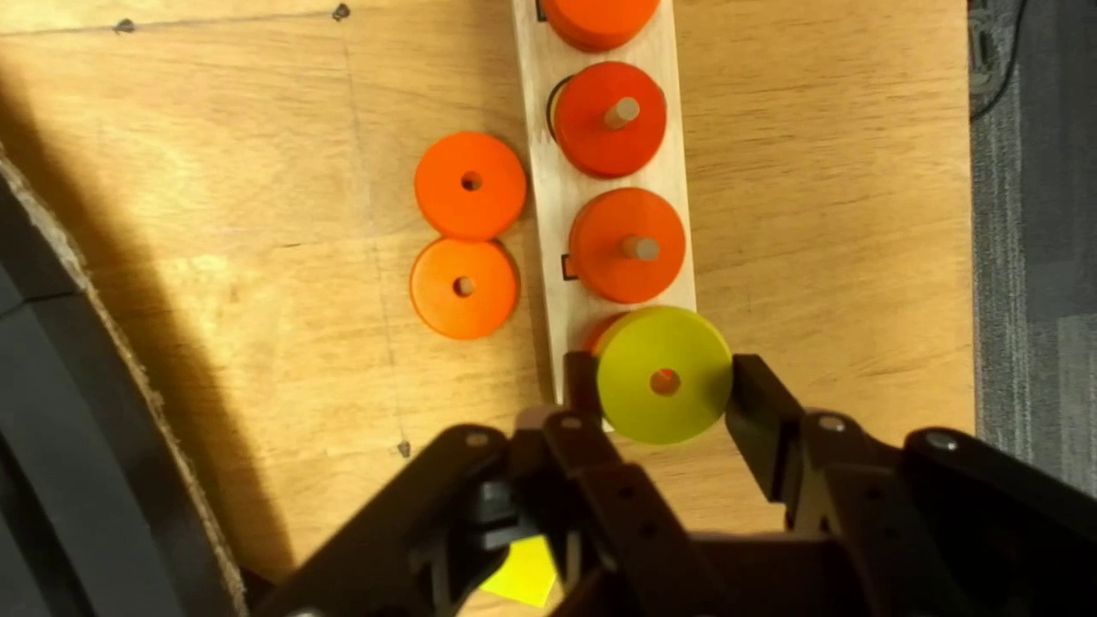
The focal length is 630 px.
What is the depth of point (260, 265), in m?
0.218
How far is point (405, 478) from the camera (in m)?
0.107
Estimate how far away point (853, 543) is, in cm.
8.6
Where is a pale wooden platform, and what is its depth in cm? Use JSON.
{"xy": [218, 140], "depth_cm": 21.1}
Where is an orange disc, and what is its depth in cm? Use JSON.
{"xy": [470, 176], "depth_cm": 21.3}
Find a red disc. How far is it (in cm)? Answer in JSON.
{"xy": [607, 151], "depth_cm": 20.5}
